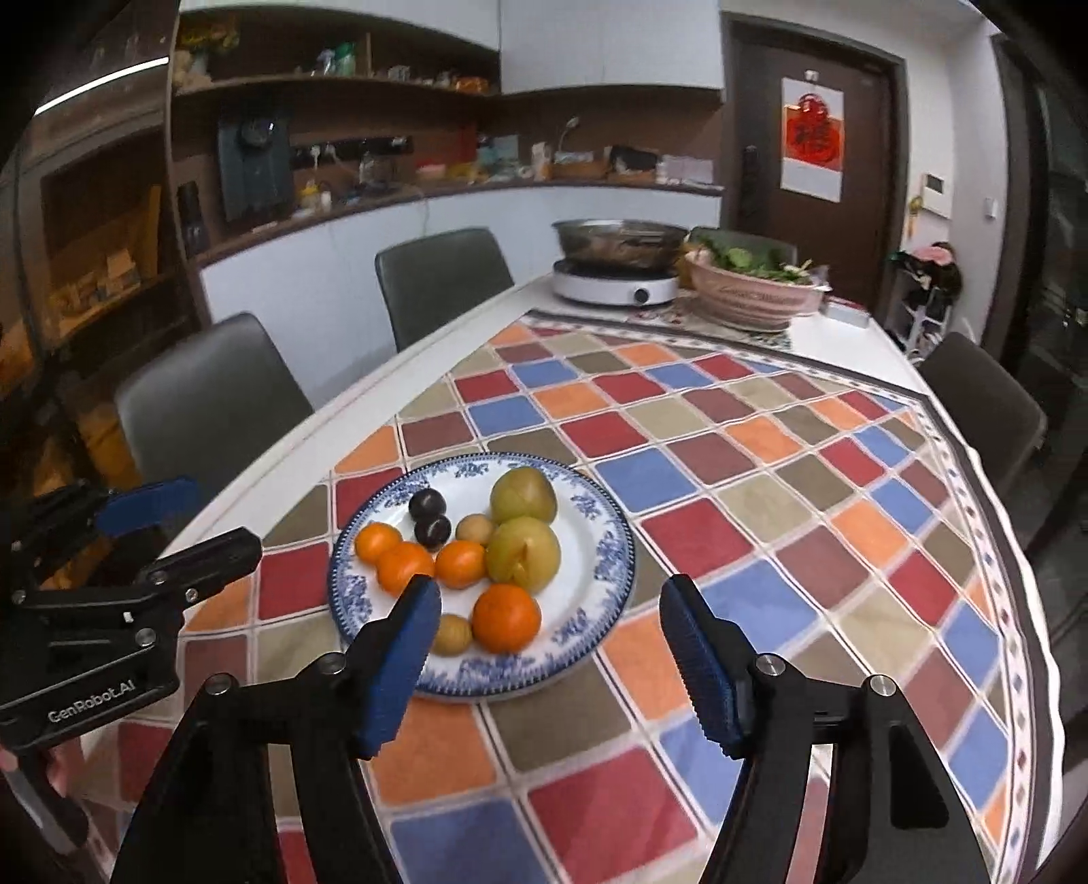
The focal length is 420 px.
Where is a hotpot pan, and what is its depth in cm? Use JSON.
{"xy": [619, 242], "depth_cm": 63.0}
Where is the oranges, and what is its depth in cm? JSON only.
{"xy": [507, 617], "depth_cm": 22.1}
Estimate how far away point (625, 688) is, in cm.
21.5
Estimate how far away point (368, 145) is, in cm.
117.2
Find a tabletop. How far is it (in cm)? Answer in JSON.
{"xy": [286, 477], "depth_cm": 37.6}
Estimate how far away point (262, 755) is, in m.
0.056
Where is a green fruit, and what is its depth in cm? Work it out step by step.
Location: (524, 524)
Edge pixels: (488, 542), (560, 564)
Span in the image = √((560 - 488)² + (564 - 542)²) = 75 px
Actual span ≈ 4.6 cm
Distance from the camera = focal length · actual span / span in the image = 420 · 4.6 / 75 = 25.8 cm
